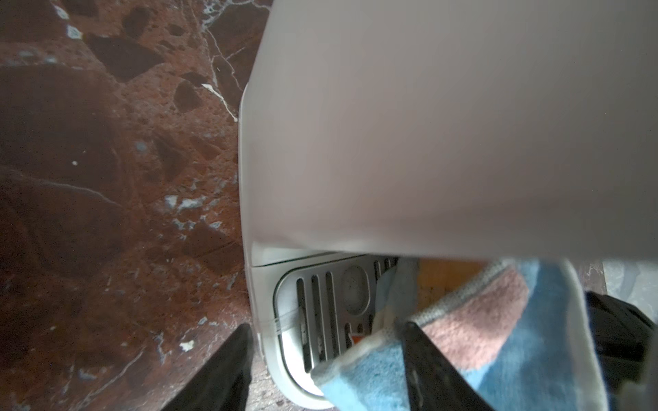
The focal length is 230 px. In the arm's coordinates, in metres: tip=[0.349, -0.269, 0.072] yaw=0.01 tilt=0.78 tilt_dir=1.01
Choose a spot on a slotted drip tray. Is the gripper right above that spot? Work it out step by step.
Slotted drip tray: at (316, 298)
Going straight down, the gripper lands at: (292, 309)
Offset right in the image ≈ 0.013 m
Offset up in the image ≈ 0.006 m
Image right, in the arm's axes = (cos(yaw), sin(yaw)) = (cos(0.01), sin(0.01)) = (1.000, 0.010)
Image up, in the arm's axes = (-sin(yaw), cos(yaw)) = (-0.010, 1.000)
Move = offset right · image right + offset up · image up = 0.013 · (1.000, 0.010) + 0.006 · (-0.010, 1.000) = (0.013, 0.006) m
New position = tip + move = (0.349, -0.269) + (0.013, 0.006) = (0.362, -0.263) m
Distance to move = √(0.013² + 0.006²) = 0.014 m
Lined up (within 0.02 m)? 0.014 < 0.02, so yes
